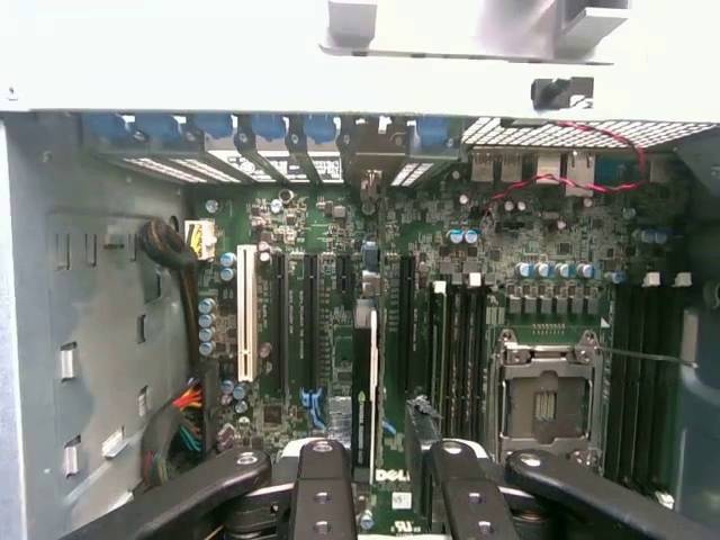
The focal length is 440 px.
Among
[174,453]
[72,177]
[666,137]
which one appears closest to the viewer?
[72,177]

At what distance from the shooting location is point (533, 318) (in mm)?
292

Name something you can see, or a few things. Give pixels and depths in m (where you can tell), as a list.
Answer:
- gpu [371, 383]
- empty processor socket [546, 401]: 0.295 m
- green motherboard [449, 226]: 0.286 m

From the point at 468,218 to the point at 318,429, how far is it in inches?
6.68

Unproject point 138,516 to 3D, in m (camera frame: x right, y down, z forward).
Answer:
(-0.039, 0.043, 0.078)

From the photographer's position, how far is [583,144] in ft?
0.791

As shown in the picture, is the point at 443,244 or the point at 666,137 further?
the point at 443,244

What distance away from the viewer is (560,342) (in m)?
0.293

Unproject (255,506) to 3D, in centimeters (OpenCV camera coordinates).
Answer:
(-2.1, 4.8, 9.2)

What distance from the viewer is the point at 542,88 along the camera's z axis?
134 mm

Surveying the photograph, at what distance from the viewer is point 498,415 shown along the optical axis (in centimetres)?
29.4

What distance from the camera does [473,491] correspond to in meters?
0.087

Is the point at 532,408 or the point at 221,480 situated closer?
the point at 221,480

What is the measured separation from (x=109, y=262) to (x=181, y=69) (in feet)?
0.349

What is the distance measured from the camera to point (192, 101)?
0.133 m

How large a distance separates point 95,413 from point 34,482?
0.038 m

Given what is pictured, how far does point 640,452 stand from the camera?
29.8 cm
